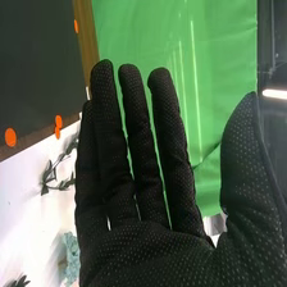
**Estimate how far from the lens the pale blue flower at (72, 253) is.**
23.7 cm

**What is the distance between the camera and the spot at (73, 268)?**
23.7 cm

**What is the true 3D distance from the spot at (73, 268) to the pale blue flower at (72, 253)?**
1.4 cm

